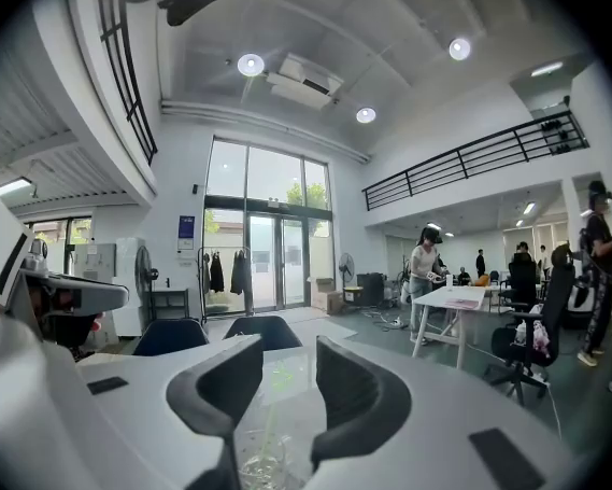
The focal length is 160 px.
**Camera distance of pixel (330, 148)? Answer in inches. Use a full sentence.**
The estimated depth of pixel (330, 148) from the camera is 184.5 inches.

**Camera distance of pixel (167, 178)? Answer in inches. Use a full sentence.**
The estimated depth of pixel (167, 178) from the camera is 99.0 inches.

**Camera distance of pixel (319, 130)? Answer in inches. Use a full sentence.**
The estimated depth of pixel (319, 130) from the camera is 178.2 inches.

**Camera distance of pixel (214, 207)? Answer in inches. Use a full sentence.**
The estimated depth of pixel (214, 207) from the camera is 124.9 inches.

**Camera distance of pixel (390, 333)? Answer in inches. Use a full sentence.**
The estimated depth of pixel (390, 333) from the camera is 86.4 inches.

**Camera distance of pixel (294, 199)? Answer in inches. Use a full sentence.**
The estimated depth of pixel (294, 199) from the camera is 169.7 inches.

